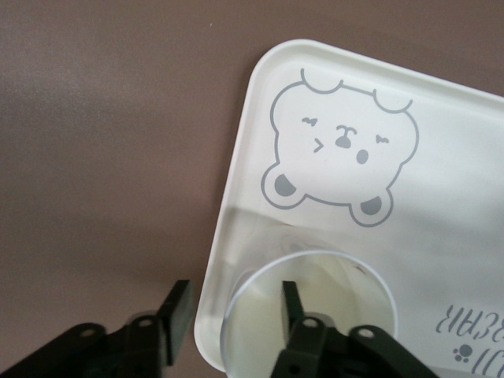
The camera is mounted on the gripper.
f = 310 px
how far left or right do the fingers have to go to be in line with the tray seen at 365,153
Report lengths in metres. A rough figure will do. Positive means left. -0.08
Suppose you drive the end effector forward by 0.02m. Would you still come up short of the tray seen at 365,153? Yep.
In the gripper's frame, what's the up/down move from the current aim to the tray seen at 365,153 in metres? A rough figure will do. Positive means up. 0.08
